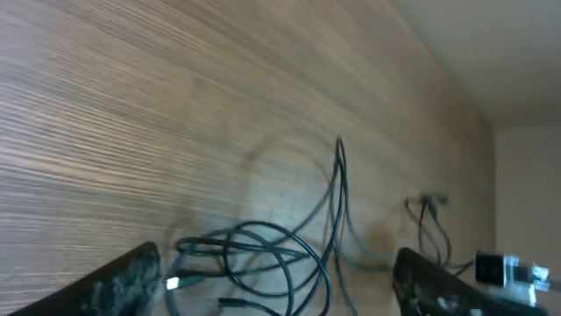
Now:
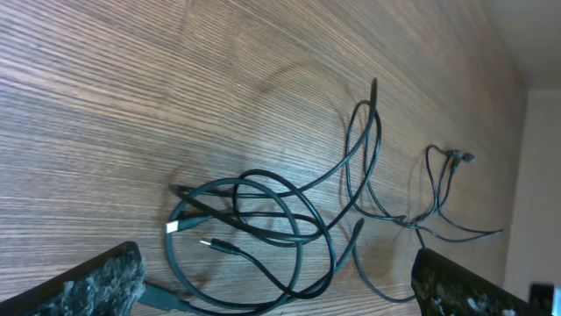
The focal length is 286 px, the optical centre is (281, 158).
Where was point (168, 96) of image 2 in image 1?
[173, 172]
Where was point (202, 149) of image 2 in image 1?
[201, 215]
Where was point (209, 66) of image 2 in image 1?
[206, 143]
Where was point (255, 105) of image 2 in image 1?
[246, 171]
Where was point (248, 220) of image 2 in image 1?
[241, 279]
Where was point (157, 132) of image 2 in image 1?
[162, 204]
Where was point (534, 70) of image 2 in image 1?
[494, 116]
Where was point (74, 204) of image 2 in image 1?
hidden
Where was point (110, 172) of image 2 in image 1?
[121, 243]
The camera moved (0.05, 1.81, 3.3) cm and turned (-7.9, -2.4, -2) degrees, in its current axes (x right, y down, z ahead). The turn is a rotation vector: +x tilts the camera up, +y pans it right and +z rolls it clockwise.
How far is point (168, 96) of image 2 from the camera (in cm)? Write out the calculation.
In image 1: (173, 172)
Lens distortion: small
Without the rotation = (173, 172) rotated by (7.9, 2.4, 2) degrees = (186, 129)
Parallax in y = 129 - 96 = 33 px
Pixels from centre = 129 - 158 = -29 px
Depth = (focal length · move down - pixels from centre · move ahead) / parallax = (286 · 1.81 - (-29) · 3.3) / 33 = (517.66 - (-95.7)) / 33 = 613.36 / 33 = 18.6 cm
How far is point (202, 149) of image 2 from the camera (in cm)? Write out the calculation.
In image 1: (201, 215)
Lens distortion: small
Without the rotation = (201, 215) rotated by (7.9, 2.4, 2) degrees = (214, 172)
Parallax in y = 172 - 149 = 23 px
Pixels from centre = 172 - 158 = 14 px
Depth = (focal length · move down - pixels from centre · move ahead) / parallax = (286 · 1.81 - 14 · 3.3) / 23 = (517.66 - 46.2) / 23 = 471.46 / 23 = 20.5 cm
